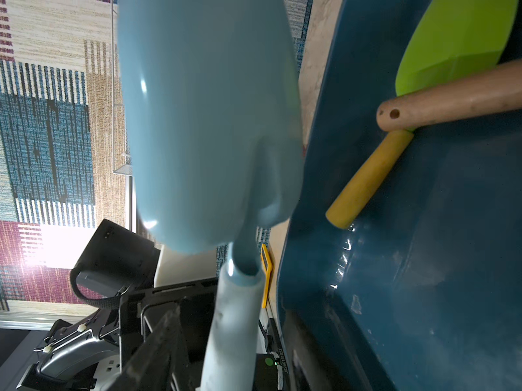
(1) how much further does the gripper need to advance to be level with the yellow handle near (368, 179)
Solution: 129 millimetres
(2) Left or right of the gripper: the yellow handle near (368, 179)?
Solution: right
